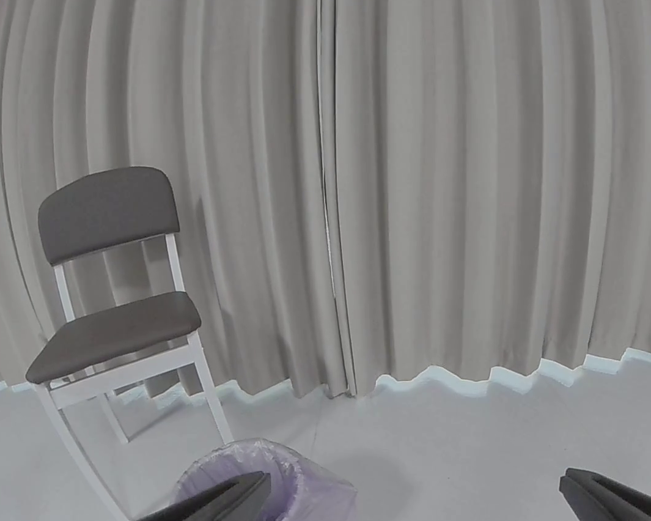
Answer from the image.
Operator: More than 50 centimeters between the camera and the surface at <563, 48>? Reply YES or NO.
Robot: YES
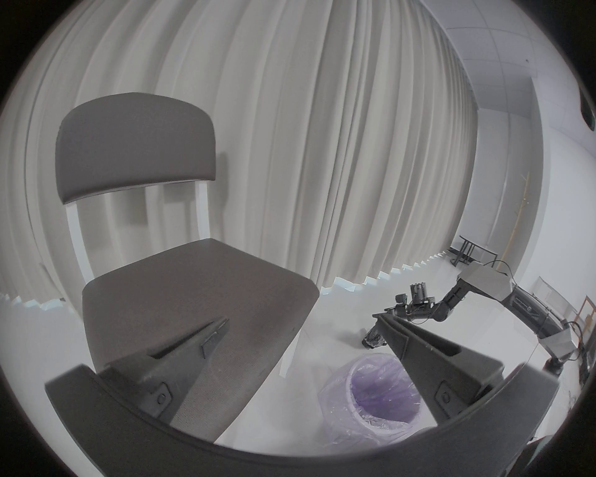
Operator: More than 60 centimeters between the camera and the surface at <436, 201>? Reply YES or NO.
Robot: YES
